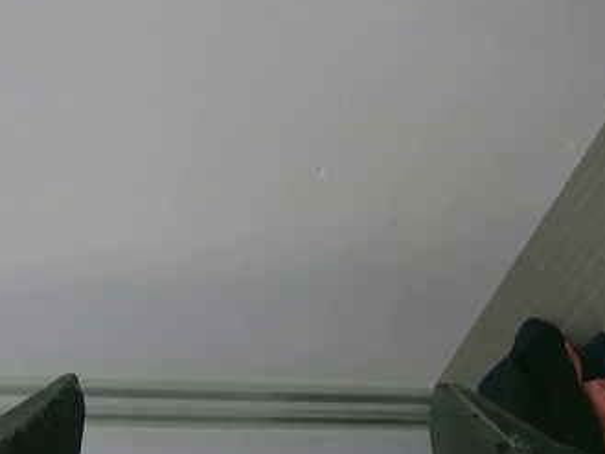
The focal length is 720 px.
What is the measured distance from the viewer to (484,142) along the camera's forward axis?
0.471m

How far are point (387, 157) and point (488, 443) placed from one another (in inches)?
14.44

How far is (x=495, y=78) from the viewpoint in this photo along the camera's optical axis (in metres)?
0.437

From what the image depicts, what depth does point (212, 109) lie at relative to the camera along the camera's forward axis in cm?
42.6

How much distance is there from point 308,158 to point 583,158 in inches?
7.25

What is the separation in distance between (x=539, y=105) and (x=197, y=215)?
226mm

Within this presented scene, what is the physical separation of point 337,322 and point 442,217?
0.126m

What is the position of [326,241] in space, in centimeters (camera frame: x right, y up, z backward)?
(1.7, -1.1, -51.2)

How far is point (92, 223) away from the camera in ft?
1.554

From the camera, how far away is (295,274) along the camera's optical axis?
0.532 metres

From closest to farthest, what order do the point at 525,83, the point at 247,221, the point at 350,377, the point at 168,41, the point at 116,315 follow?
the point at 168,41, the point at 525,83, the point at 247,221, the point at 116,315, the point at 350,377

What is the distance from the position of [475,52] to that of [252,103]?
0.130m

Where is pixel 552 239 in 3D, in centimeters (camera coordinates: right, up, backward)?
(17.5, -1.0, -51.1)

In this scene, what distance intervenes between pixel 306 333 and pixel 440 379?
5.96 inches

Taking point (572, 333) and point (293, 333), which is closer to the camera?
point (572, 333)

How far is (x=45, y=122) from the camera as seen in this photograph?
41.7 cm

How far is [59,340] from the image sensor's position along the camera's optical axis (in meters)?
0.548

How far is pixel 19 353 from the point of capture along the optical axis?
553mm

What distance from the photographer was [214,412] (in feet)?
1.966

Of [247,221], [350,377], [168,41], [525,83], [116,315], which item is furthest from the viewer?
[350,377]

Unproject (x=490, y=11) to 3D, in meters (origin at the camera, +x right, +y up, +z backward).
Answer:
(0.102, 0.116, -0.408)

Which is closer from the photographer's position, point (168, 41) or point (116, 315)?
point (168, 41)

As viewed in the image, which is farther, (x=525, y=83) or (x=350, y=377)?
(x=350, y=377)
